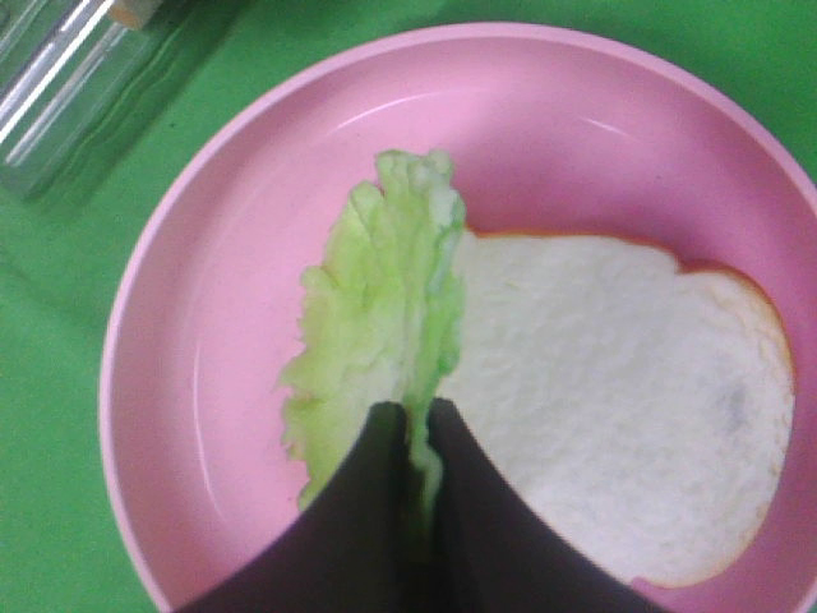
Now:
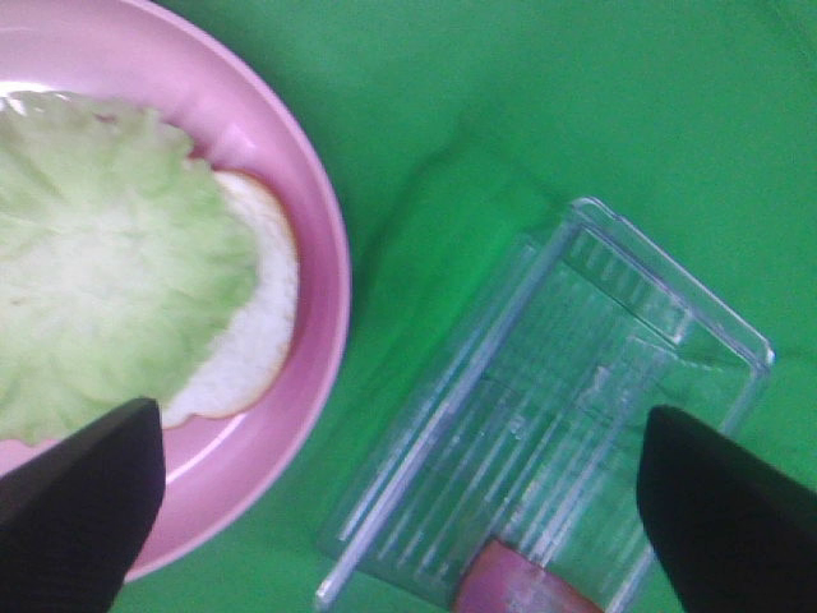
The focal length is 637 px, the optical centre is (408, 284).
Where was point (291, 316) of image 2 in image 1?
[779, 469]
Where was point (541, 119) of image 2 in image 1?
out of view
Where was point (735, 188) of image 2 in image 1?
out of view
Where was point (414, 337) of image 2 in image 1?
out of view
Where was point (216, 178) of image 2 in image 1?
[701, 280]
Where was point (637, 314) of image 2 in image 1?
out of view
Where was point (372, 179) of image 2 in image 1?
out of view
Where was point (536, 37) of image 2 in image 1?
out of view
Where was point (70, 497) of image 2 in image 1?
on the gripper
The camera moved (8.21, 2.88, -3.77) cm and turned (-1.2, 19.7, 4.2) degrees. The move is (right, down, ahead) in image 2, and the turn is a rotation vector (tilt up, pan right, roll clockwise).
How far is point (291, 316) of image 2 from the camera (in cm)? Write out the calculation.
Same point in image 1: (779, 469)
Lens distortion: small
With the camera's turn undone = (779, 469) rotated by (1.2, -19.7, -4.2) degrees = (535, 416)
Parallax in x = 535 - 291 = 244 px
Pixels from centre = 535 - 408 = 127 px
Depth = (focal length * move right - pixels from centre * move ahead) / parallax = (637 * 8.21 - 127 * (-3.77)) / 244 = (5229.77 - (-478.79)) / 244 = 5708.56 / 244 = 23.4 cm
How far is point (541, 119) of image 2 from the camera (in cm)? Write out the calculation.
Same point in image 1: out of view, so can't triangulate
Estimated depth: about 29.2 cm
